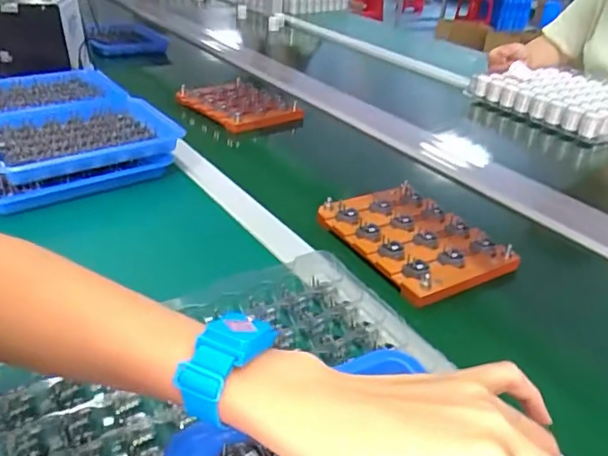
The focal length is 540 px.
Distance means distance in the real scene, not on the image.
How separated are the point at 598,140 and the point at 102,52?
0.988 metres

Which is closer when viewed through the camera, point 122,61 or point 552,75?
point 552,75

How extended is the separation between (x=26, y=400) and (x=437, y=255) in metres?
0.385

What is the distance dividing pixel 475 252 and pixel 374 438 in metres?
0.369

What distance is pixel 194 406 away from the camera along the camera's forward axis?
0.855 ft

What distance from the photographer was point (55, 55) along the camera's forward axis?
0.927 m

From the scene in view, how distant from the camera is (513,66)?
1.034 meters

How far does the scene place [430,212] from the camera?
2.059 ft

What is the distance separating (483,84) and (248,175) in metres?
0.481

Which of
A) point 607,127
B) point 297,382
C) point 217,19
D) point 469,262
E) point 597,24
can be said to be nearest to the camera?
point 297,382

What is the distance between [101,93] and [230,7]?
1.088 m

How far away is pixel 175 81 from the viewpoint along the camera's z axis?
125.7 centimetres

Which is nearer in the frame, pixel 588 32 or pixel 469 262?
pixel 469 262

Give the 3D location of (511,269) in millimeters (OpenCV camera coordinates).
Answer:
(220, 44, 560)

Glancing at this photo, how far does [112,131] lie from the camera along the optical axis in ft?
2.264

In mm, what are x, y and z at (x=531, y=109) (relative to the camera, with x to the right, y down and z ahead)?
(410, -214, 950)

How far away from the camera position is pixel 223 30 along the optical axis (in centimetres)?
172.1

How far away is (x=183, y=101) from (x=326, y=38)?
72.2 cm

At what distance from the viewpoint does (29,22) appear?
2.917 ft

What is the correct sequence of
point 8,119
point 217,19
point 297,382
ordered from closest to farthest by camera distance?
point 297,382
point 8,119
point 217,19

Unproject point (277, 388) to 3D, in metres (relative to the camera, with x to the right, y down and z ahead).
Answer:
(-0.013, 0.077, 0.258)

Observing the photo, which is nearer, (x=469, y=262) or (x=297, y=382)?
(x=297, y=382)

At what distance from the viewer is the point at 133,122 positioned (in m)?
0.696
